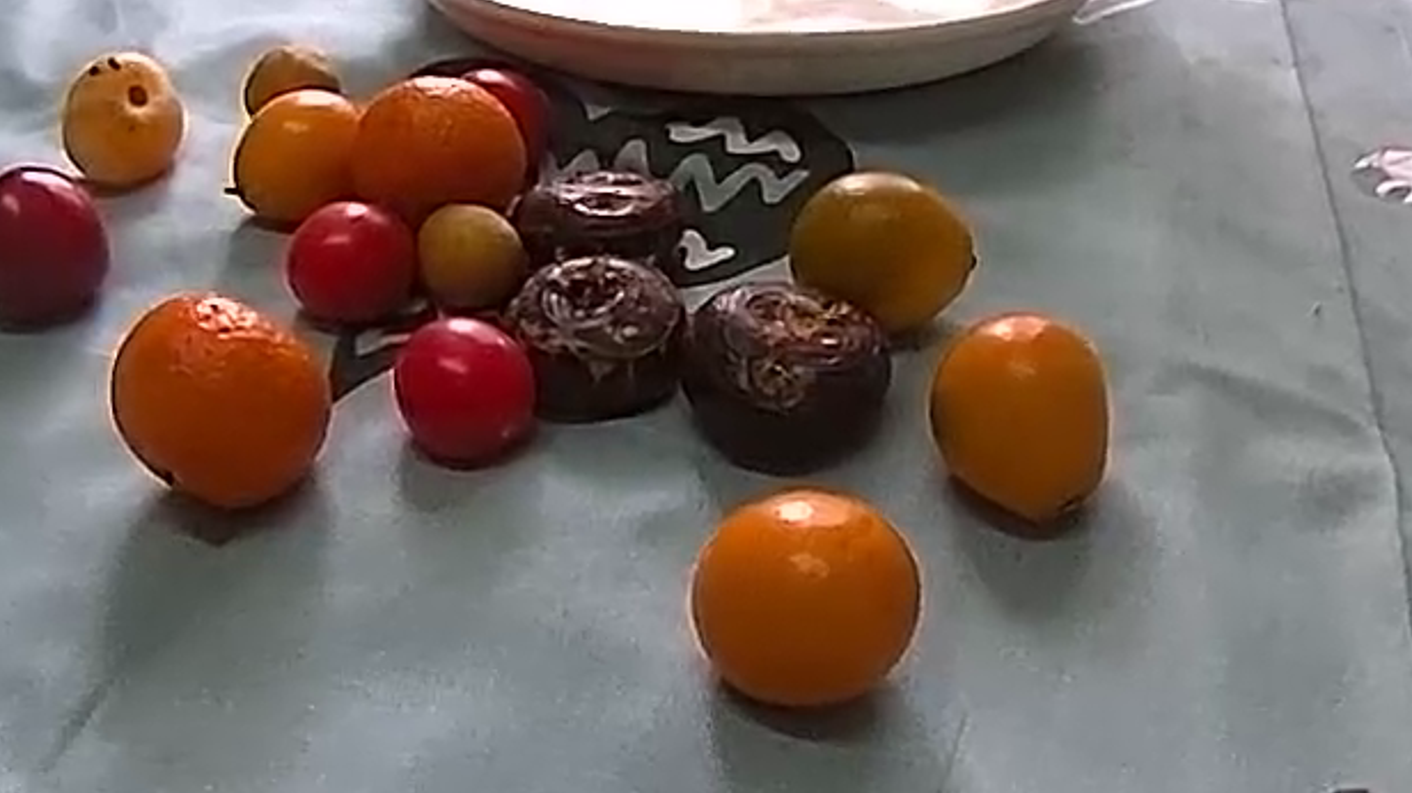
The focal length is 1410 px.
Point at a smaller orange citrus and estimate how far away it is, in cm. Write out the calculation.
Location: (803, 597)
Opposite edges: (688, 601), (922, 601)
Size in the image = 922 − 688 = 234 px
True size ≈ 4.0 cm
Depth = focal length × true size ÷ size in the image = 1410 × 4.0 ÷ 234 = 24.1 cm
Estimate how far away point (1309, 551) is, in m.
0.267
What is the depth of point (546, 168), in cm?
40.0
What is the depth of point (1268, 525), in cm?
27.4
